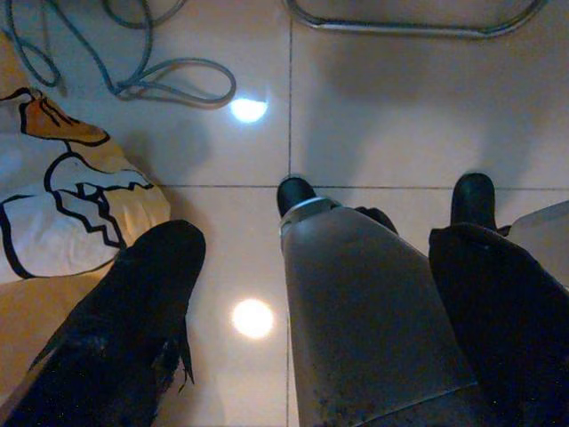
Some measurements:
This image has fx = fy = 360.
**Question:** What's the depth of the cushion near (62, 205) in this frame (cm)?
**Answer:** 29.7 centimetres

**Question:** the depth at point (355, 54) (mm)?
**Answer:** 568 millimetres

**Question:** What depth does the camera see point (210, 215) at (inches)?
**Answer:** 23.8 inches

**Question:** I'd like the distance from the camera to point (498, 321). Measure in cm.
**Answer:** 7.1 centimetres

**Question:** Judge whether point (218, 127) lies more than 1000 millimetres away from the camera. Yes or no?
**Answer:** no

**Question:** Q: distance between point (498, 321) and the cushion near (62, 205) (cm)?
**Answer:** 32.1 centimetres

